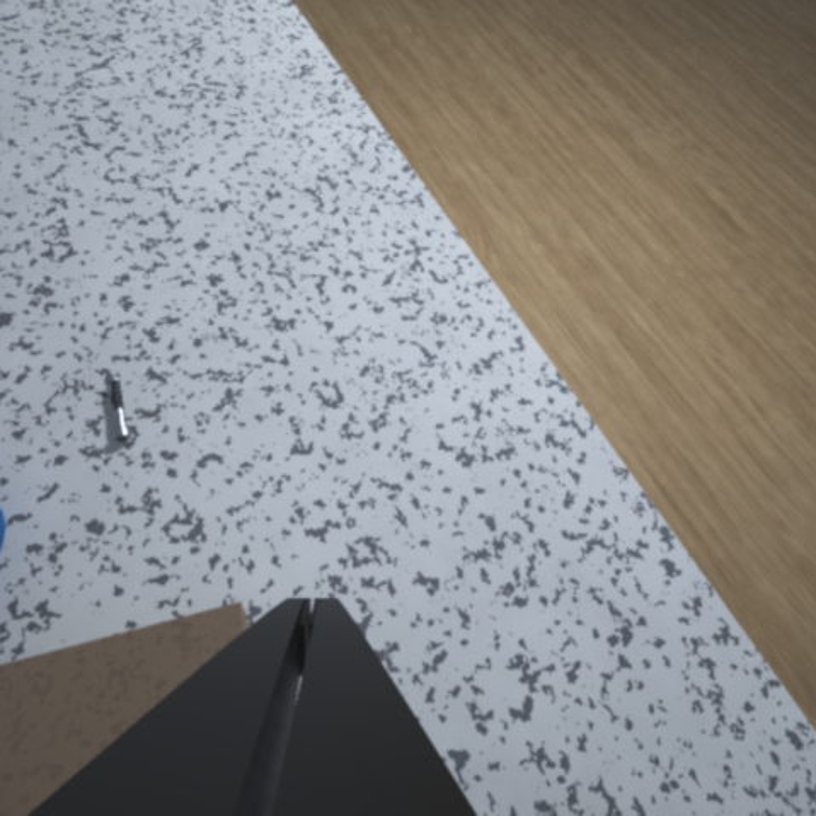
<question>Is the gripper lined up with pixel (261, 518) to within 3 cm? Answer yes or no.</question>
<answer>no</answer>
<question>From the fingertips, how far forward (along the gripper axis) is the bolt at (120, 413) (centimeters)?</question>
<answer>About 17.7 cm along the axis.</answer>
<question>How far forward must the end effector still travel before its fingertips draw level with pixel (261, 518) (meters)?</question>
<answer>I'd say 0.166 m.</answer>
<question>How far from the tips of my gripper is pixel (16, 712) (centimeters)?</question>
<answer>roughly 15.0 cm</answer>
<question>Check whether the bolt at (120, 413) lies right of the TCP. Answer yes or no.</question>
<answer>no</answer>
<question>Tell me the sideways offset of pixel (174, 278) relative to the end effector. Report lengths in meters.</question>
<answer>About 0.118 m to the left.</answer>
